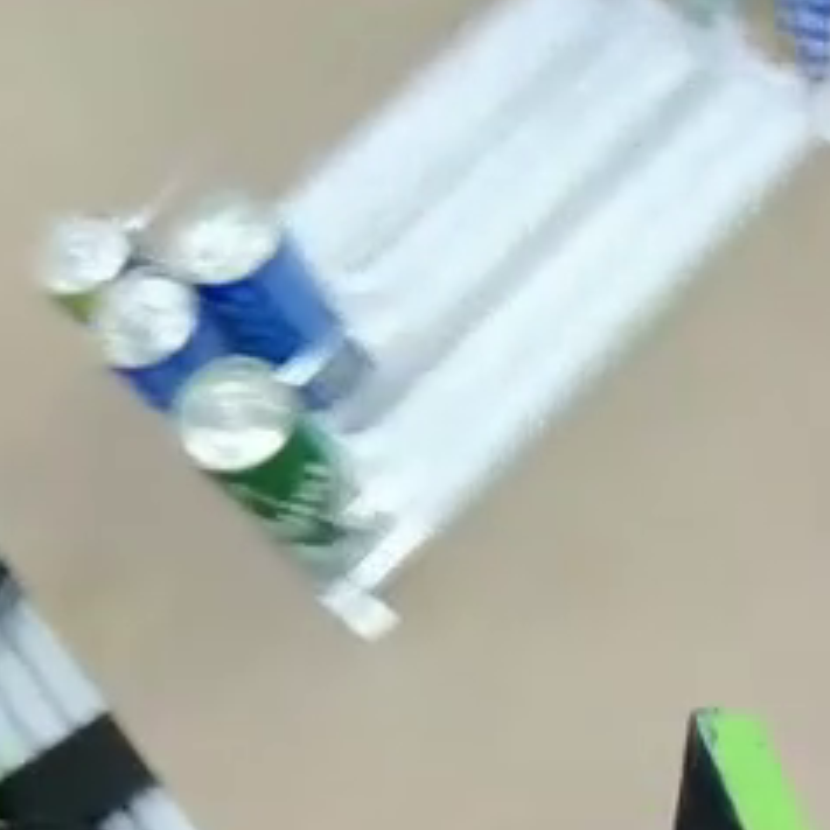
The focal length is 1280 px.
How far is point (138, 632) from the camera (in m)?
0.65
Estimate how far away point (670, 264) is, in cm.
64.4
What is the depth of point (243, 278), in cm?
55.8
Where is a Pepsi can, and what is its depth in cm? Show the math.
Pixel: (155, 334)
Edge pixels: (117, 369), (194, 292)
Size in pixels = sqrt((194 - 117)**2 + (369 - 292)**2) = 109 px
True size ~ 4.8 cm
Distance from the camera = focal length * true size / size in pixels = 1280 * 4.8 / 109 = 56.4 cm
